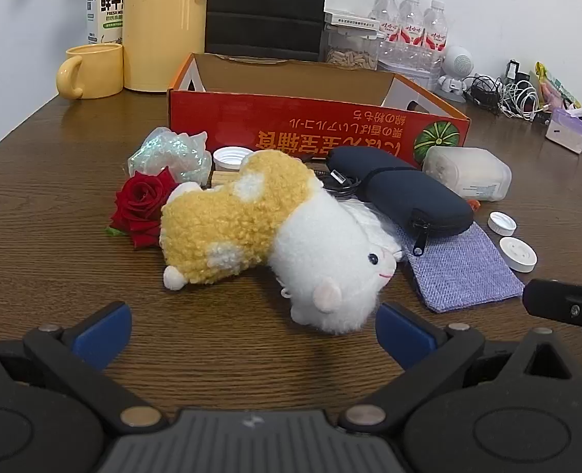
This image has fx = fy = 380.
Of point (469, 57) and the table at (0, 201), the one with the larger depth is point (469, 57).
Of point (262, 353) and point (436, 257), the one with the larger depth is point (436, 257).
Of point (425, 279) and point (354, 268), the one with the larger depth is point (425, 279).
Of point (362, 353) and point (64, 25), the one with the larger depth is point (64, 25).
The real-world distance between point (469, 57) and the table at (0, 201) is approximately 93.1 cm.
Straight-line distance, point (354, 268) to point (436, 257): 10.2 cm.
